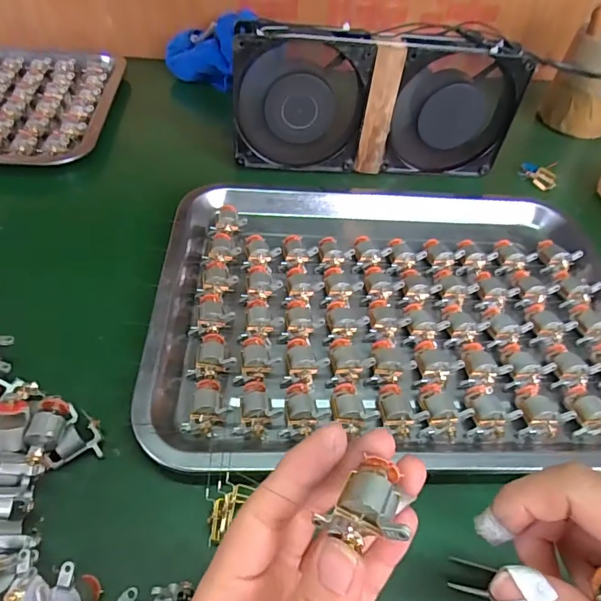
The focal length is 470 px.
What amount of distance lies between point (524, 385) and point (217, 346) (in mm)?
201

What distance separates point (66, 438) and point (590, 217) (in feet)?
1.60

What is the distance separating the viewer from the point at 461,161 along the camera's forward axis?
488mm

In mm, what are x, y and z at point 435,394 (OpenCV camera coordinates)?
(84, 59, 292)

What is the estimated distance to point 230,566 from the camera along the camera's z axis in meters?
0.16

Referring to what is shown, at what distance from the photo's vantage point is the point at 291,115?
43.0 cm

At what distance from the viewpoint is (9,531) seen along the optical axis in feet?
0.70

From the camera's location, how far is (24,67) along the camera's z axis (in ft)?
1.83

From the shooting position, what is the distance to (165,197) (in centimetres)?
45.6

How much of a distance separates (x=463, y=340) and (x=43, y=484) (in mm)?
271

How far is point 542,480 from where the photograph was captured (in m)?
0.17

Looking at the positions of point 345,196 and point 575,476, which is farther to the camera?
point 345,196

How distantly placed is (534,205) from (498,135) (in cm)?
8.9

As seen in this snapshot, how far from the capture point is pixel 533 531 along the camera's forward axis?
18.2 cm

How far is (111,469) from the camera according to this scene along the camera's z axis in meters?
0.26

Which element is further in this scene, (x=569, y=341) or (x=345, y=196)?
(x=345, y=196)

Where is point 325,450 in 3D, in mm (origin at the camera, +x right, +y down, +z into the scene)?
(9, 53, 165)

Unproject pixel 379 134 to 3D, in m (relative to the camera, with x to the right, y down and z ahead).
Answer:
(0.075, -0.159, 0.448)

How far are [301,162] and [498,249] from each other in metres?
0.20

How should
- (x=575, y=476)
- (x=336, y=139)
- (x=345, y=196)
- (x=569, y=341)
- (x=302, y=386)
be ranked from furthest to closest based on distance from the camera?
1. (x=345, y=196)
2. (x=336, y=139)
3. (x=569, y=341)
4. (x=302, y=386)
5. (x=575, y=476)

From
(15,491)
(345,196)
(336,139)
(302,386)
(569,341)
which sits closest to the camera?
(15,491)

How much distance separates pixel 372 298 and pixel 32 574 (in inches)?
10.01

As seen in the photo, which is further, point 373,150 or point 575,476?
point 373,150
